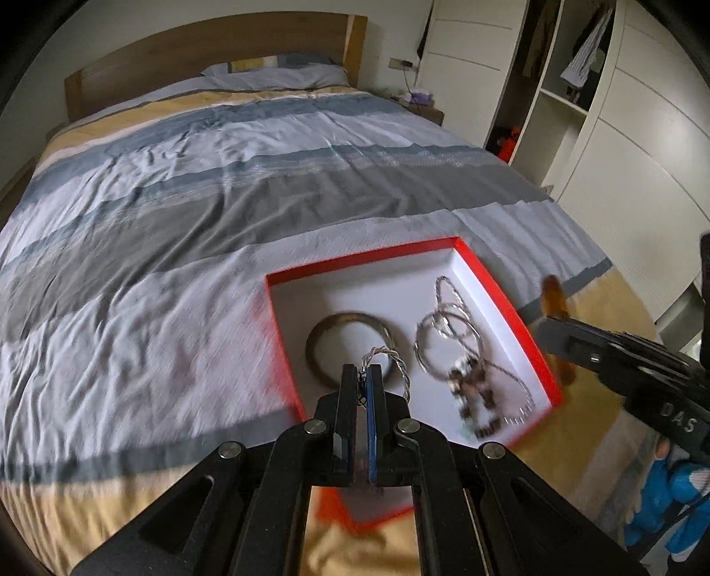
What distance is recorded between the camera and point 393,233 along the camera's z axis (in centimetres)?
31.9

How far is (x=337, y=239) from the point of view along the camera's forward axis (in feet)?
1.00

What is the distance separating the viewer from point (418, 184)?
1.377ft

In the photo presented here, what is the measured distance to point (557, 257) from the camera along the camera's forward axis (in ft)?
1.15

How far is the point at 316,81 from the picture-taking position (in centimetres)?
100.4

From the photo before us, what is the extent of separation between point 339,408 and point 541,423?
0.23 meters

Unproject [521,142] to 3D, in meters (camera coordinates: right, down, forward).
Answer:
(0.871, -0.864, 1.106)

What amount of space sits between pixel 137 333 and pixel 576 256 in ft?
2.06

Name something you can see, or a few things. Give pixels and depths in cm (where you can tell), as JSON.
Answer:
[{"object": "bed", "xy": [177, 186], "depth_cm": 35.5}, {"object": "dark bangle", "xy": [320, 328]}, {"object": "twisted silver bracelet", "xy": [392, 355]}, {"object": "wooden headboard", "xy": [177, 66]}, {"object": "red-rimmed white box", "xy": [484, 277], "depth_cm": 25.8}]

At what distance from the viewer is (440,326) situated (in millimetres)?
254

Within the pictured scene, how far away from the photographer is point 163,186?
0.35 m

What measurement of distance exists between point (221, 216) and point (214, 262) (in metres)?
0.09

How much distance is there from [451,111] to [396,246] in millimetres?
1686

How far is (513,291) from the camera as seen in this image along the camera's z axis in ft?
0.97

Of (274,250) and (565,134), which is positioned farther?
(565,134)

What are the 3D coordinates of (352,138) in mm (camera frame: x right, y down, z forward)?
(-20, -365, 535)

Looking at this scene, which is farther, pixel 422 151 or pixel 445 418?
pixel 422 151

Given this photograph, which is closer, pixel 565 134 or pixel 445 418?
pixel 445 418
